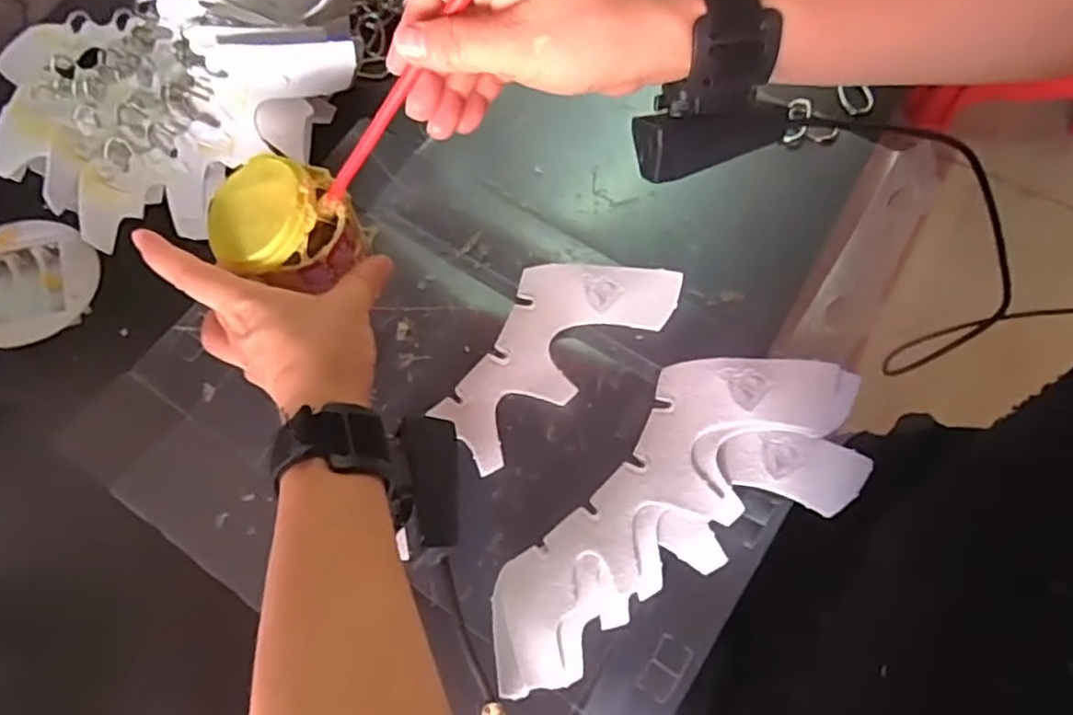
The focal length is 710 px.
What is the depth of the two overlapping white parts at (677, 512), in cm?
36.4
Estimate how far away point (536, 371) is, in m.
0.40
